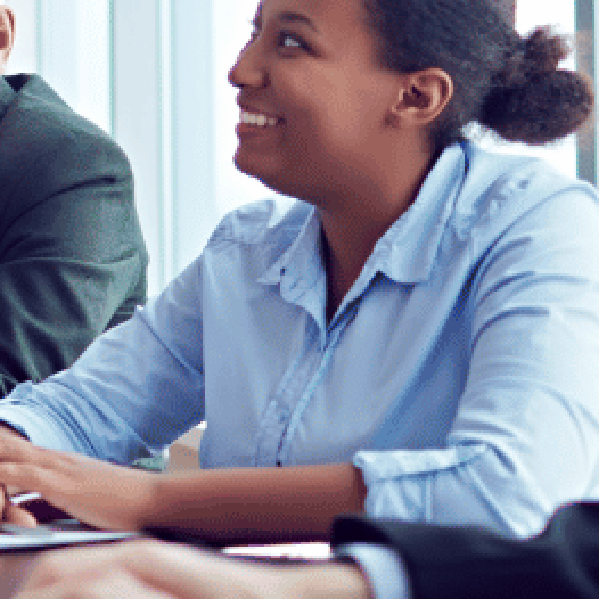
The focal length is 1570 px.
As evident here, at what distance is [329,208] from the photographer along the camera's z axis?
184 cm

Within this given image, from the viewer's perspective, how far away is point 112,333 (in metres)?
1.97

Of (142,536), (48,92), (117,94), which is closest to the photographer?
(142,536)

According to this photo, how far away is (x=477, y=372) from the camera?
1551 millimetres

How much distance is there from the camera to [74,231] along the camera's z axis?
2.31 metres

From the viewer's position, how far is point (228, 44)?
4.54 meters

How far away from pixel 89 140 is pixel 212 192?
2212 millimetres

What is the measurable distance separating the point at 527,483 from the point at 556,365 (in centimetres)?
13

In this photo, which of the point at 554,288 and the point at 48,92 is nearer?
the point at 554,288

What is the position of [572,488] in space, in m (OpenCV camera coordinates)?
(0.26, 0.18, 1.51)

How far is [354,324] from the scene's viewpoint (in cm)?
175

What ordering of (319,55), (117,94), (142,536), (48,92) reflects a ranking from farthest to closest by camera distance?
(117,94)
(48,92)
(319,55)
(142,536)

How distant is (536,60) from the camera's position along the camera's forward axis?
6.29 feet

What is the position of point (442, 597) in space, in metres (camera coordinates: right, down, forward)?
(0.08, 0.17, 0.95)

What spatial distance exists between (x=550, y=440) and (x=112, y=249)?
1060mm

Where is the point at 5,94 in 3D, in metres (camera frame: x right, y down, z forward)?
(-0.49, -0.34, 2.60)

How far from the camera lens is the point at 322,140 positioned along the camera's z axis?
178 cm

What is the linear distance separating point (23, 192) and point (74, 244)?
13 centimetres

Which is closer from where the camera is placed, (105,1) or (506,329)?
(506,329)

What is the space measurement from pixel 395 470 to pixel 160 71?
140 inches

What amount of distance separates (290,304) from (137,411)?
25 centimetres

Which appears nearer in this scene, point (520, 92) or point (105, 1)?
point (520, 92)

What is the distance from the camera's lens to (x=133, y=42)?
4907 mm
